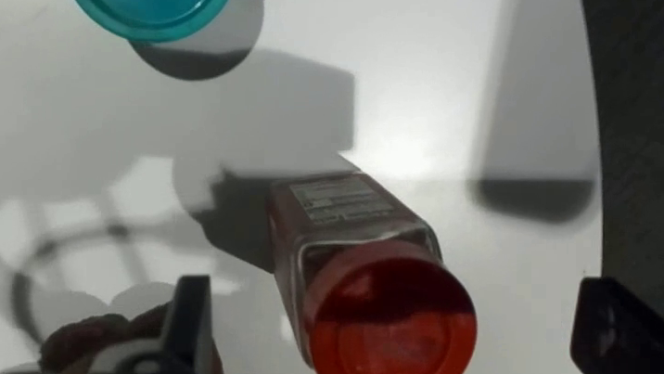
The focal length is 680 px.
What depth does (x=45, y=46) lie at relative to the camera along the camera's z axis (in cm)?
23.9

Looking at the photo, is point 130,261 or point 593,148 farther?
point 593,148

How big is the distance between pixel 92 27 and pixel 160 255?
9.1 cm

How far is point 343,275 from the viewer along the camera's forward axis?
17.6 centimetres

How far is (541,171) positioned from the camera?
11.33 inches

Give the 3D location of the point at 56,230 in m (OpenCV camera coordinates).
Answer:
(-0.107, 0.017, 0.256)

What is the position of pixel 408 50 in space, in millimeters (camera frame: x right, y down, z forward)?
(29, -52, 265)

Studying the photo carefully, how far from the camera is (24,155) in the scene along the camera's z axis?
0.810 ft

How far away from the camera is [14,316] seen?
0.261 m

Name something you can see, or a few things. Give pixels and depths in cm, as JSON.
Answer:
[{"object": "red-capped bottle", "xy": [395, 352], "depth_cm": 18.2}]

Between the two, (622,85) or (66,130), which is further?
(622,85)

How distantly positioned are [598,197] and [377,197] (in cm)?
11.7

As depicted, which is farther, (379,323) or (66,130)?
(66,130)

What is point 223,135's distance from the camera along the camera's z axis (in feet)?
0.852

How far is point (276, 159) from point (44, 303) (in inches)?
4.30

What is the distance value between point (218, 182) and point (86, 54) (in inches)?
2.68

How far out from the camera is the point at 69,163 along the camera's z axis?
25.1cm

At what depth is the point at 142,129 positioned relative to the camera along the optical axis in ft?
0.830
